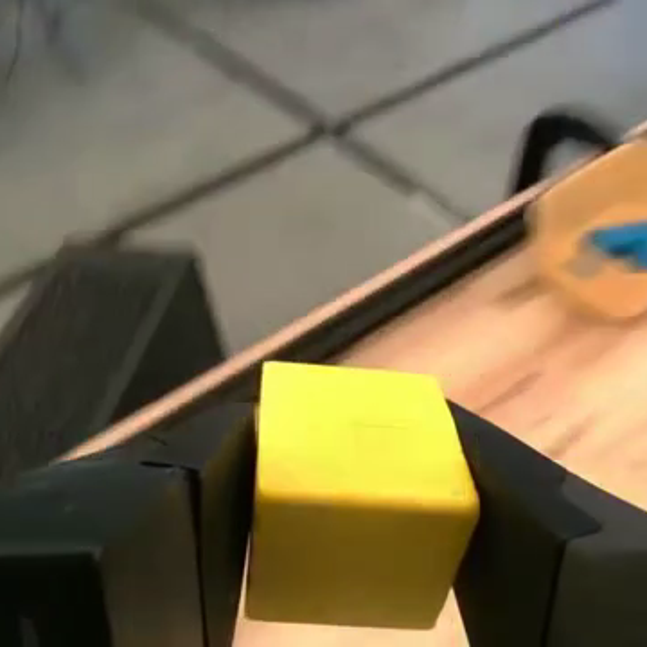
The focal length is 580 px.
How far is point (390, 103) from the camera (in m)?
2.218
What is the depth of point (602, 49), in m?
2.311
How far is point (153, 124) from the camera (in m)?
2.308
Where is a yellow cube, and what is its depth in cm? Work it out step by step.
Location: (363, 486)
Endpoints: (256, 490), (477, 504)
Size in the image = sqrt((477 - 256)^2 + (504 - 490)^2) = 221 px
Real size ≈ 3.0 cm
Distance from the camera = focal length * real size / size in the image = 580 * 3.0 / 221 = 7.9 cm
